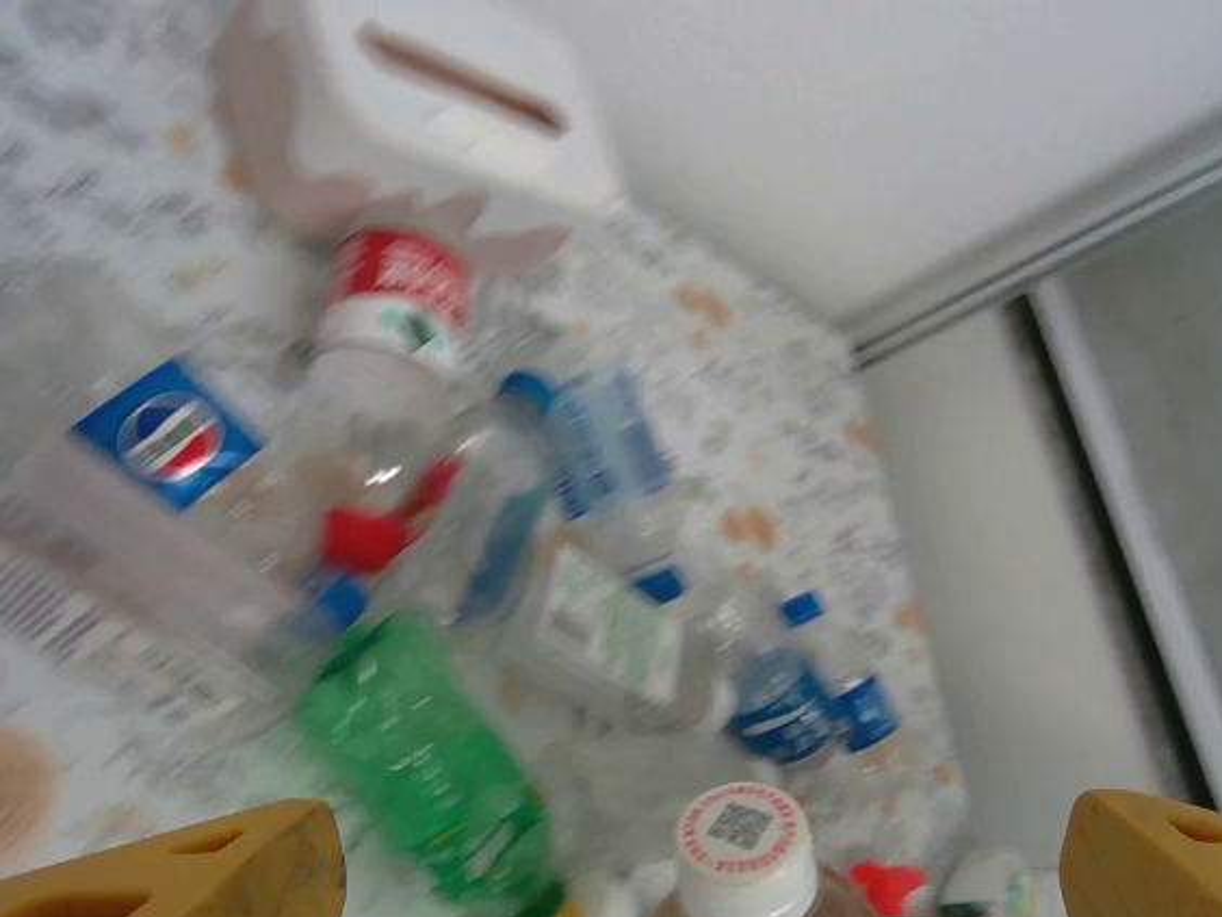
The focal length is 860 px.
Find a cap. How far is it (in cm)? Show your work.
Position in the image: (748, 872)
Opposite edges: (679, 863), (815, 863)
Apparent span = 815 − 679 = 136 px
Actual span ≈ 2.9 cm
Depth = focal length × actual span ÷ apparent span = 860 × 2.9 ÷ 136 = 18.3 cm
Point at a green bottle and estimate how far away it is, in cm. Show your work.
Position in the image: (386, 716)
Opposite edges: (384, 836), (512, 754)
Apparent span = √((512 − 384)² + (836 − 754)²) = 152 px
Actual span ≈ 5.5 cm
Depth = focal length × actual span ÷ apparent span = 860 × 5.5 ÷ 152 = 31.1 cm
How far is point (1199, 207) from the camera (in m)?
0.831
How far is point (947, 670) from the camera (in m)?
0.948
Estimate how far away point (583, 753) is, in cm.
38.9
